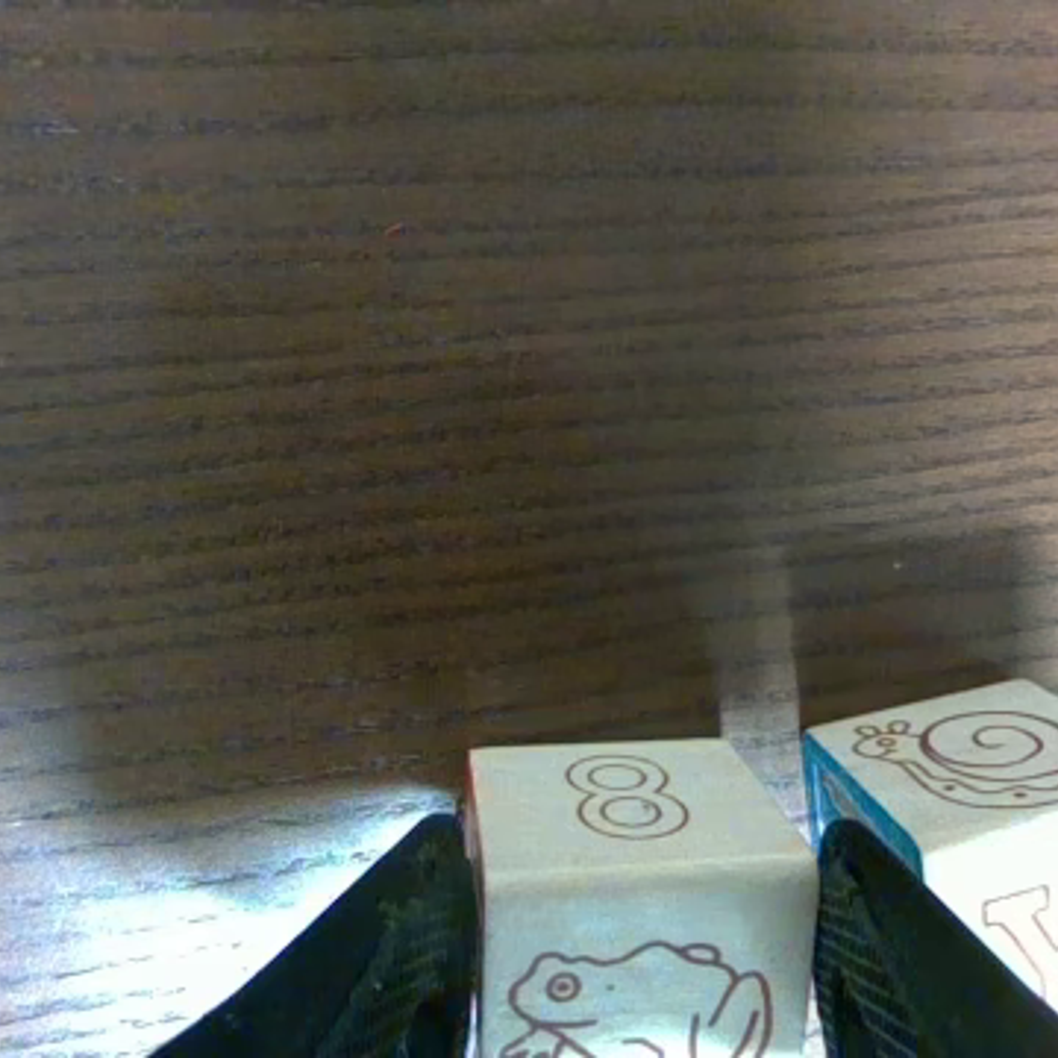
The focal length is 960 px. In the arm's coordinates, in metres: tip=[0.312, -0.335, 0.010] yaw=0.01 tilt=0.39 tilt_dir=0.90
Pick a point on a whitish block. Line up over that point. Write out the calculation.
Whitish block: at (1035, 809)
Going straight down, the gripper lands at: (631, 869)
Offset right in the image: about 0.037 m
Offset up in the image: about 0.008 m
Image right, in the arm's axes = (cos(yaw), sin(yaw)) = (cos(0.01), sin(0.01)) = (1.000, 0.010)
Image up, in the arm's axes = (-sin(yaw), cos(yaw)) = (-0.010, 1.000)
Move = offset right * image right + offset up * image up = 0.037 * (1.000, 0.010) + 0.008 * (-0.010, 1.000) = (0.037, 0.008) m
Target = tip + move = (0.312, -0.335) + (0.037, 0.008) = (0.349, -0.327) m
Length of the move = sqrt(0.037^2 + 0.008^2) = 0.038 m
Lined up before the move (within 0.02 m)? 0.038 >= 0.02, so no
